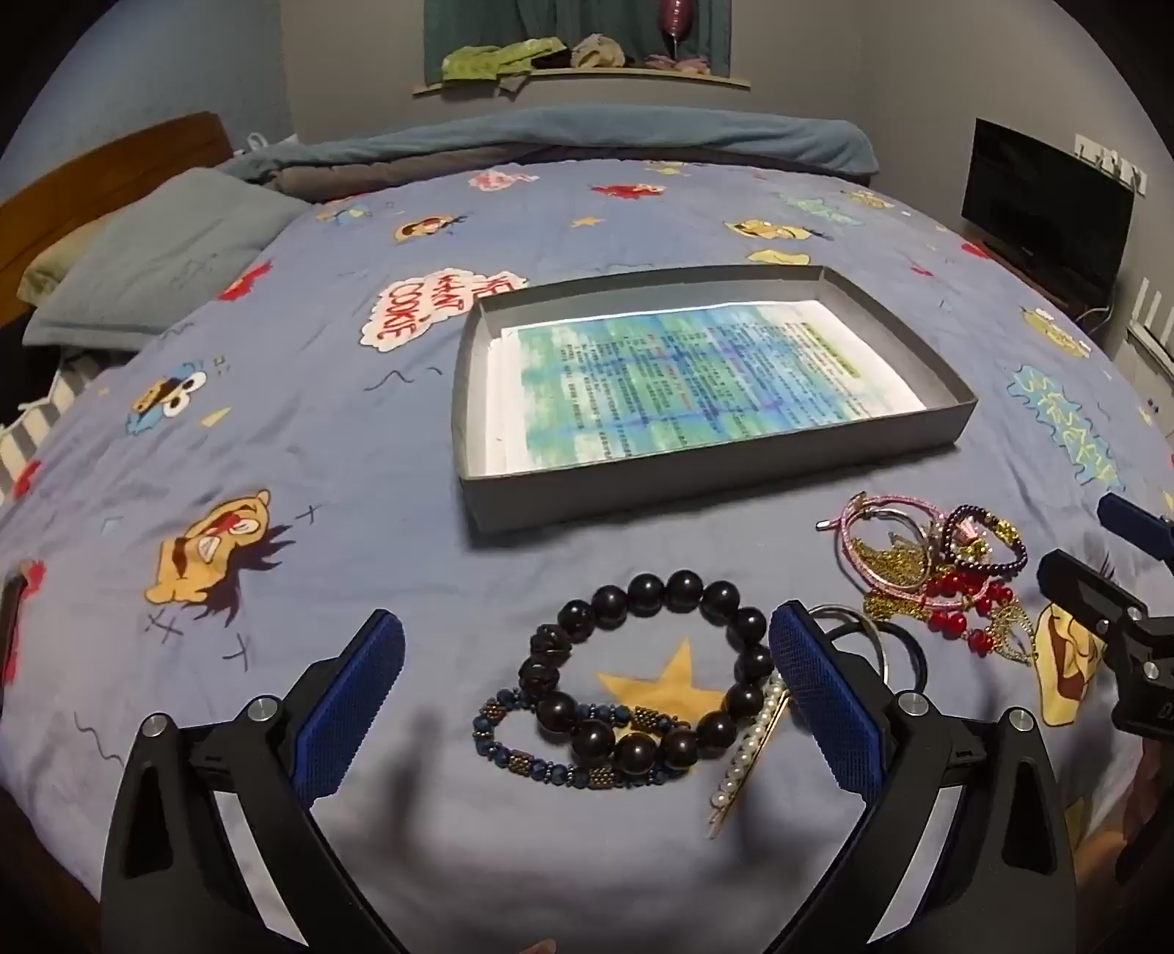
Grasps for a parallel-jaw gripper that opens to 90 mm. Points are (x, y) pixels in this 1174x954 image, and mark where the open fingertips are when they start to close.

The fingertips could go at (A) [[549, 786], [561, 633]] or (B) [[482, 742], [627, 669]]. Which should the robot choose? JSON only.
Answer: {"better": "B", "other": "slips"}

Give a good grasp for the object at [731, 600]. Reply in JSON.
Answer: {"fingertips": [[594, 784], [649, 562]]}

